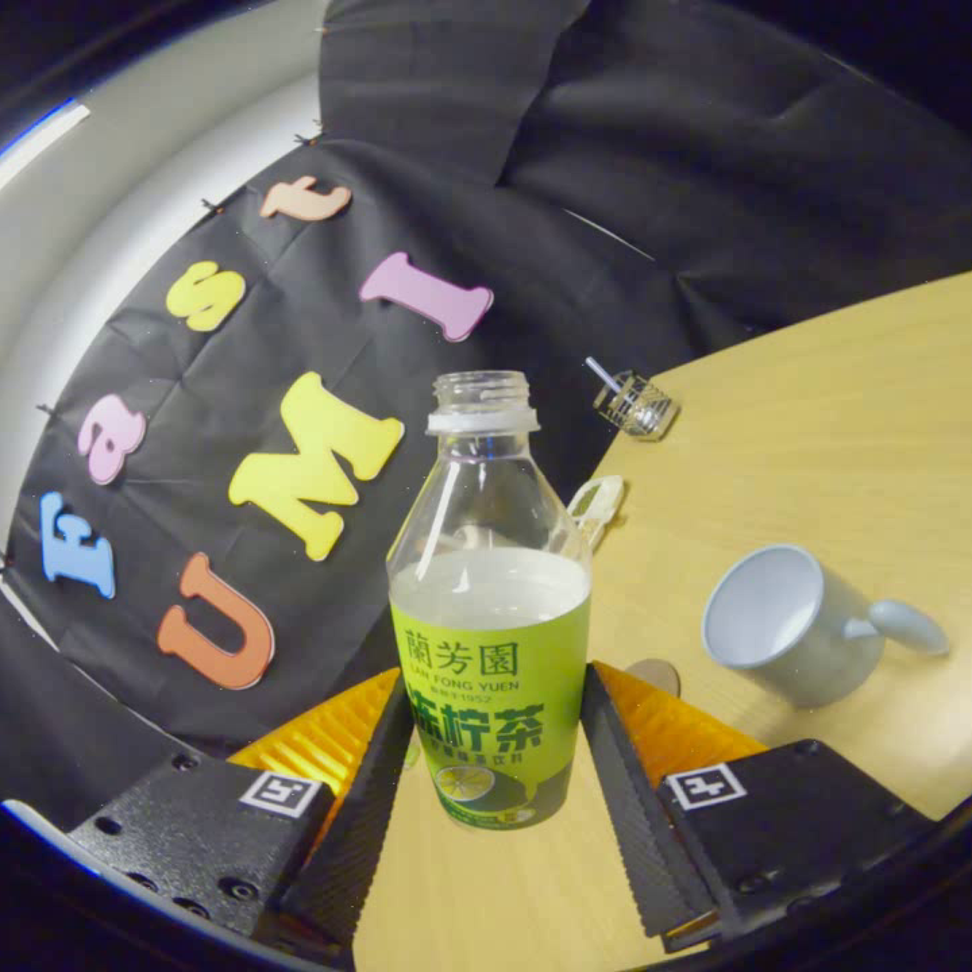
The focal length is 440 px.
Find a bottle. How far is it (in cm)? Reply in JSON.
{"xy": [489, 555], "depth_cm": 11.0}
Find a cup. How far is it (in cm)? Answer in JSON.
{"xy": [782, 612], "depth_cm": 16.5}
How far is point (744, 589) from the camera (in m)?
0.191
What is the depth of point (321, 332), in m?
0.830
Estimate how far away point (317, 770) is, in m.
0.077
